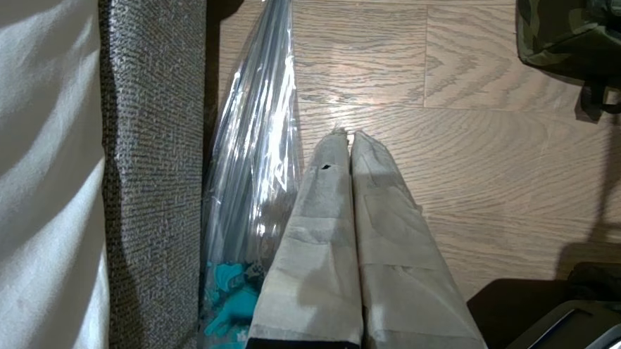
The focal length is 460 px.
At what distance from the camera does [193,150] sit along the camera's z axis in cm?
43.1

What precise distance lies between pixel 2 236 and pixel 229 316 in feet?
1.172

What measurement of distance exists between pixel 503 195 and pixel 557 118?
0.122m

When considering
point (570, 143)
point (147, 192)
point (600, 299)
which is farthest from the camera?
point (570, 143)

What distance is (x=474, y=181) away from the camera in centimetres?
58.8

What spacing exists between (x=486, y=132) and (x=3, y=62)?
0.538m

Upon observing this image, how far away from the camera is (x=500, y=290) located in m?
0.593

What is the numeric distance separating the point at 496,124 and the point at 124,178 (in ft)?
1.545

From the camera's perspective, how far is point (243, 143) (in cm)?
54.1

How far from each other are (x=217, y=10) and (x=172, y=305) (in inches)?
15.19

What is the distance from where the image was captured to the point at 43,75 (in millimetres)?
199

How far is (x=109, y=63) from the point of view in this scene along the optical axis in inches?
10.69

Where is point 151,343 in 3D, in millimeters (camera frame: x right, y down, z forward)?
(-117, 124, 333)

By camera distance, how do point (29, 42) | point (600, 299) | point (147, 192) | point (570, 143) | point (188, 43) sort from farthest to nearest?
1. point (570, 143)
2. point (600, 299)
3. point (188, 43)
4. point (147, 192)
5. point (29, 42)

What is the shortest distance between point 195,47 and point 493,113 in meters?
0.380

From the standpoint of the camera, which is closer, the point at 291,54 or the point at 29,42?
the point at 29,42

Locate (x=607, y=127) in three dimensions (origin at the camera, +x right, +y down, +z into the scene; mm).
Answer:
(380, -61, 585)

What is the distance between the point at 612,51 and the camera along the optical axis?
0.460 meters

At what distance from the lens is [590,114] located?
58.5 centimetres

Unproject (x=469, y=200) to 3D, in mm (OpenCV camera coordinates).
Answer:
(205, 34, 588)

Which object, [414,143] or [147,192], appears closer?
[147,192]

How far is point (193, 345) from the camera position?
451 millimetres

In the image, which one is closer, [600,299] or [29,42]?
[29,42]
